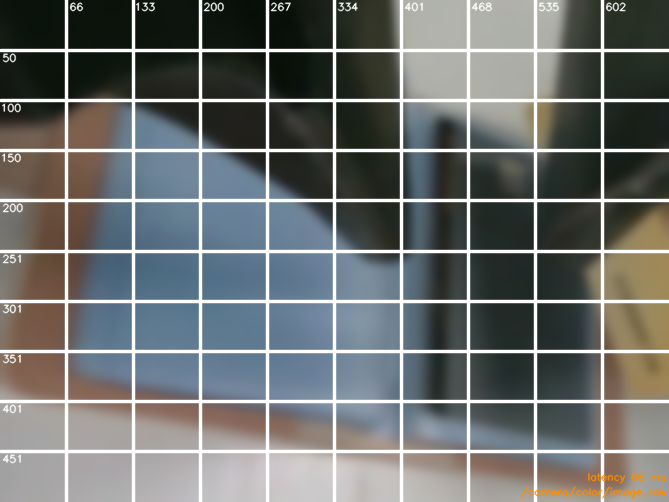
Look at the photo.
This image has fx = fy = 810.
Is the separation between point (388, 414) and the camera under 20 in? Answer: Yes
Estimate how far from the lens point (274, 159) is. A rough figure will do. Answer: About 4 in from the camera.
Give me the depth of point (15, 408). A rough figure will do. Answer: The depth is 6 in.
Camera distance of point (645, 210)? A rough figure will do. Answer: Its depth is about 4 in.
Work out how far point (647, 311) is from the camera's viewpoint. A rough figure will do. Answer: The depth is 7 in.
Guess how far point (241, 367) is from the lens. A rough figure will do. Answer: 7 in, roughly.
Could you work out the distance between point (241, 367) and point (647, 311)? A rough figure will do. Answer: About 4 in.
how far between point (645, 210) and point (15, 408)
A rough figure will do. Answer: About 5 in apart.
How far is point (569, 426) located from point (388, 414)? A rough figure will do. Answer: ~2 in
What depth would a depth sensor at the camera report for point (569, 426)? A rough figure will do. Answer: The camera is 8 in from point (569, 426).
